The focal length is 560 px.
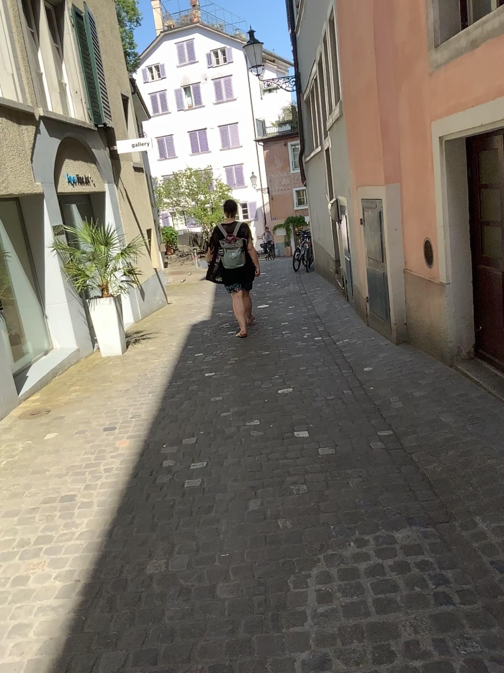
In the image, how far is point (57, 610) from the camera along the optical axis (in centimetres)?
213

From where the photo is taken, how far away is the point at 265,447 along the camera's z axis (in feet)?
11.2

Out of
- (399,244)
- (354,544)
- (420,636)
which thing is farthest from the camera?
(399,244)

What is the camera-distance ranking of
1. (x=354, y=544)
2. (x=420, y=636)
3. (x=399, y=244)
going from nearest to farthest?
(x=420, y=636) → (x=354, y=544) → (x=399, y=244)

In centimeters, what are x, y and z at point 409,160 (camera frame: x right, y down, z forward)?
(123, -136, 439)

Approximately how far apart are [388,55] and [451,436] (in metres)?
3.22

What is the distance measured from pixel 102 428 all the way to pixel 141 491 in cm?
117

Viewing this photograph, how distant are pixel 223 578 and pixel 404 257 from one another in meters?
3.41

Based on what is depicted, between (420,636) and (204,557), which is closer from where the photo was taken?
(420,636)

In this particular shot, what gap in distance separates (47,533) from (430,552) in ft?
5.78

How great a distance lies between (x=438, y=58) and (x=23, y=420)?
4.06 metres

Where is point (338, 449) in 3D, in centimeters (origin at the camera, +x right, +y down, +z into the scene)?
(50, 67, 327)

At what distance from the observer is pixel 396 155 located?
15.2ft

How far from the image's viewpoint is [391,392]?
4109 millimetres

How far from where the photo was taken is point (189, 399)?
14.7 feet

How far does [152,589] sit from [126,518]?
61 cm

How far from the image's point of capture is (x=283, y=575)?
2.19 meters

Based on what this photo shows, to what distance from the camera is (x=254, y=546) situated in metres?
2.39

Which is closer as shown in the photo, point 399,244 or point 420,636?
point 420,636

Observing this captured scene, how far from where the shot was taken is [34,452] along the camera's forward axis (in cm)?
378

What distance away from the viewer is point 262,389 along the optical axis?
453cm

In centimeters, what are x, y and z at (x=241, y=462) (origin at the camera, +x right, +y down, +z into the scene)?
(-7, 74, 323)
